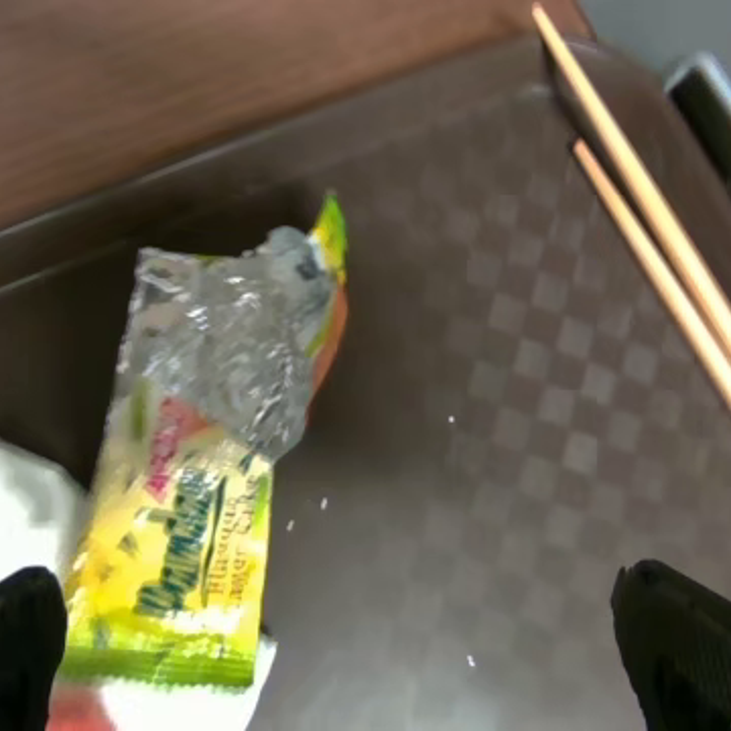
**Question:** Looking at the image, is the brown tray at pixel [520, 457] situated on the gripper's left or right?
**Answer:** right

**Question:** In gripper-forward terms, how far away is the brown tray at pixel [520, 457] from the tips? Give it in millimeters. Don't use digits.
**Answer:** one hundred ten millimetres

